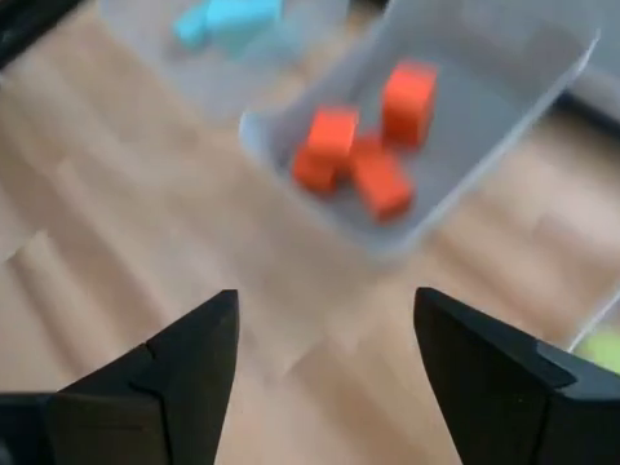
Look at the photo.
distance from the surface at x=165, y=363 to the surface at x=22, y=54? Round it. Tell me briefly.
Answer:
22 in or so.
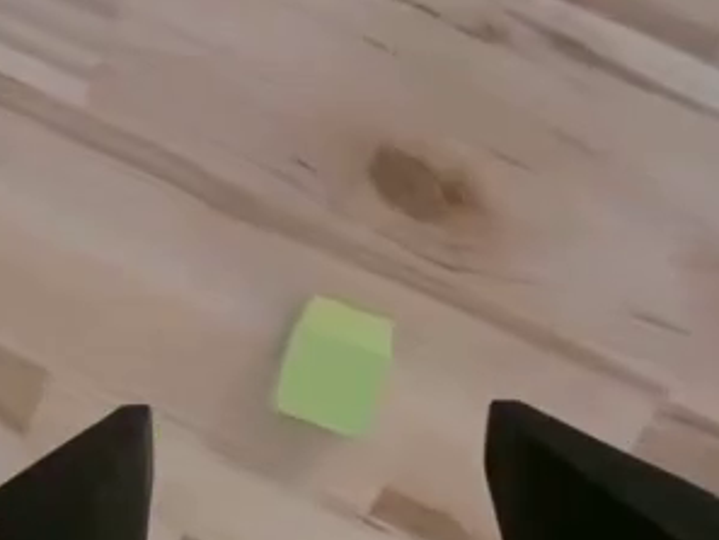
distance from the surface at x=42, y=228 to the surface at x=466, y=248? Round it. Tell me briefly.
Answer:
6 in or so.
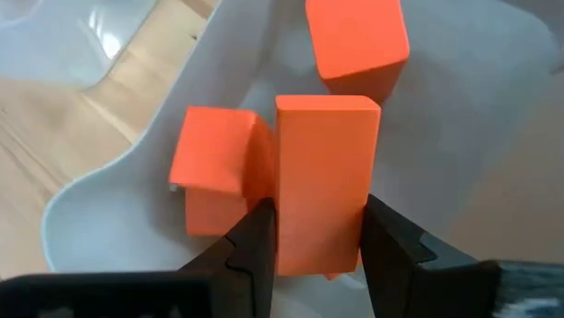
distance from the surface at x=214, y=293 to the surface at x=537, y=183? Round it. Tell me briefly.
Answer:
6 in or so.
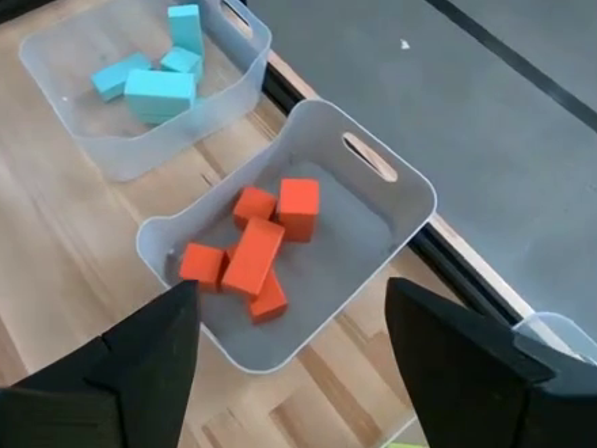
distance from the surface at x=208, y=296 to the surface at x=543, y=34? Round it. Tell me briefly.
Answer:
80 in or so.
